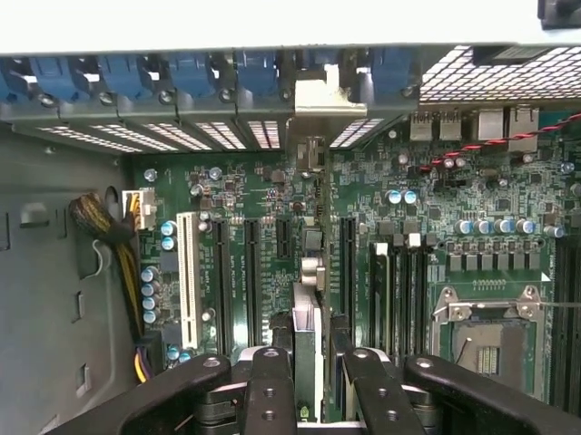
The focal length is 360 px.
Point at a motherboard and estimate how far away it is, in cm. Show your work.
Location: (442, 249)
Edges: (144, 230), (574, 269)
Apparent size = sqrt((574 - 144)^2 + (269 - 230)^2) = 432 px
Actual size: about 28.6 cm
Distance from the camera = focal length * actual size / apparent size = 360 * 28.6 / 432 = 23.8 cm
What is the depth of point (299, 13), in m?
0.079
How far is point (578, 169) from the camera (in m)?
0.232
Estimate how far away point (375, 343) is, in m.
0.237
